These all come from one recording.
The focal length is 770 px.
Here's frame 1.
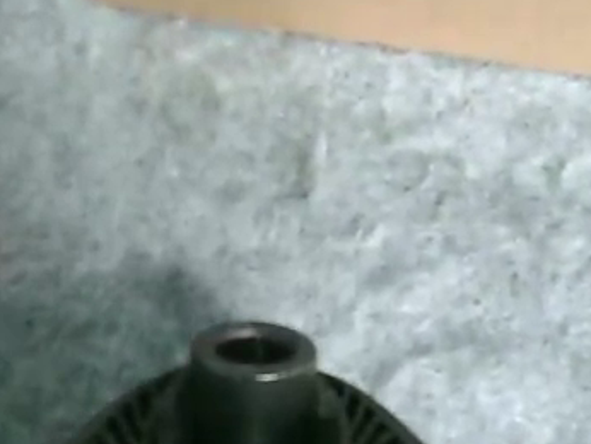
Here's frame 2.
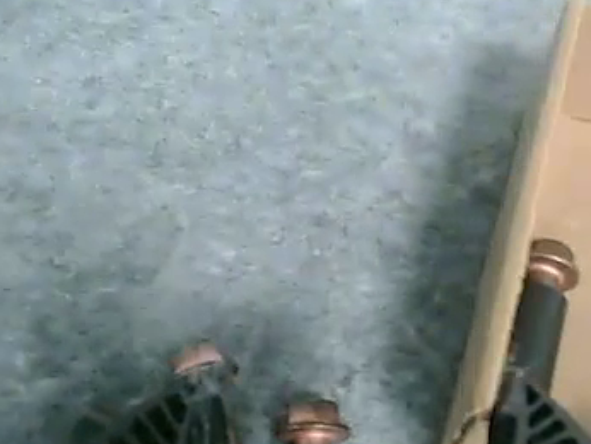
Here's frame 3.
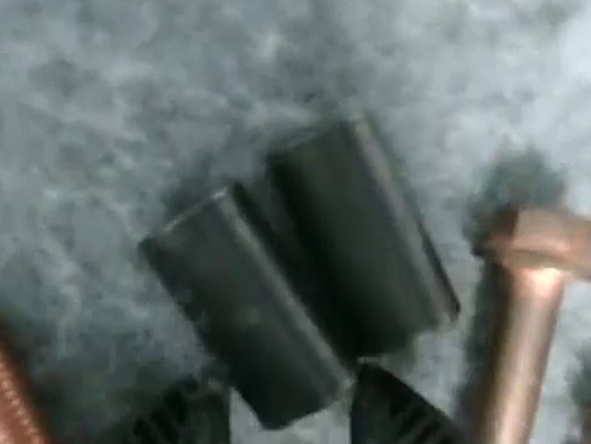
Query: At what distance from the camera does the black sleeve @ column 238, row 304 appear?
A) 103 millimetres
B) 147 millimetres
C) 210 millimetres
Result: A
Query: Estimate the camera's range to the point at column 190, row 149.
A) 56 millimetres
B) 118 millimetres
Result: B
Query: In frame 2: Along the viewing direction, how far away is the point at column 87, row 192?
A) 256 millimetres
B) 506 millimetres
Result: A
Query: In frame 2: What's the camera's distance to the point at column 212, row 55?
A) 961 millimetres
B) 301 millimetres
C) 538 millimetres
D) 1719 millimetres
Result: B
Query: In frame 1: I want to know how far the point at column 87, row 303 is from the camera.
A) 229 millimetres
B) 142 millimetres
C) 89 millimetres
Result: B
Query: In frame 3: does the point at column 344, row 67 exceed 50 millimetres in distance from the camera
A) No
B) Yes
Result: B
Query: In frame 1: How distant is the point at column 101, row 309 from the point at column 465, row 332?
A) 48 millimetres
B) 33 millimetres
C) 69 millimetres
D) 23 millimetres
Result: C
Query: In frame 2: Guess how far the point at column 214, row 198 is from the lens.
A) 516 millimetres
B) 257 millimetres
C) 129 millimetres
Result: B
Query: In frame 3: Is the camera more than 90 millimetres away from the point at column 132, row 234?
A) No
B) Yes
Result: B
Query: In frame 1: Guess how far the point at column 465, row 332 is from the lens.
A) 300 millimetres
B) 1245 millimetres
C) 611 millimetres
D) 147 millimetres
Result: D
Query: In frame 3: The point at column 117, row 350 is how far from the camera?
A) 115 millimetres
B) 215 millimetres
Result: A
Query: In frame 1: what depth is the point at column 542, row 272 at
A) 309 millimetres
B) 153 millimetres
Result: B
